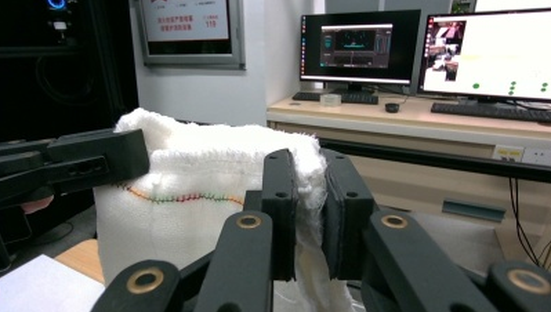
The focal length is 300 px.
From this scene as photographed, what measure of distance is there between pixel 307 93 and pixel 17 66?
4.247 ft

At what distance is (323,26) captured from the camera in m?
1.610

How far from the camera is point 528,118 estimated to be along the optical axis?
3.730ft

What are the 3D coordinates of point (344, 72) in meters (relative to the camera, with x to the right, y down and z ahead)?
(0.379, -0.458, 1.639)

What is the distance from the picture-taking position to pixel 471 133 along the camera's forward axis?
109.6cm

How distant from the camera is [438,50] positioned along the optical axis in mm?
1369

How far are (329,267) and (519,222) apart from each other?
1424 mm

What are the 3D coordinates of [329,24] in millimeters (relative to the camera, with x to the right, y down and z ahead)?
(288, -705, 1592)

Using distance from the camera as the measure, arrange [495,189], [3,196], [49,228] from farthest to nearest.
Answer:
[49,228] > [495,189] > [3,196]

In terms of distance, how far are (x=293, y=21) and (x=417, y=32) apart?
617 mm

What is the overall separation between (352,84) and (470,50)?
1.880ft

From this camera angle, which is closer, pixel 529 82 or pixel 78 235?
pixel 529 82

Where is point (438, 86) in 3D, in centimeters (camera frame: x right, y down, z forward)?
(77.9, -33.3, 141.7)

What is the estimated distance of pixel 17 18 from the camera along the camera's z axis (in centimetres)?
119.8

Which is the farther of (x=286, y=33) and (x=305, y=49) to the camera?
(x=305, y=49)

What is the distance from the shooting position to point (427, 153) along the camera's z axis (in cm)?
90.2

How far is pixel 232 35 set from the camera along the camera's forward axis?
136.3cm

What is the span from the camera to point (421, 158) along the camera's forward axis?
2.967 ft

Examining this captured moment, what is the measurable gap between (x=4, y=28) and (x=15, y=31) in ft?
0.108

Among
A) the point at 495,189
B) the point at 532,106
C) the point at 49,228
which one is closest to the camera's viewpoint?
the point at 495,189

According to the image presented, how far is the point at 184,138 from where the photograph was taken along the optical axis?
0.529 ft

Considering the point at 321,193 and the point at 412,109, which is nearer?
the point at 321,193

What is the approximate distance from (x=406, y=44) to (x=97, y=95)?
5.004 feet
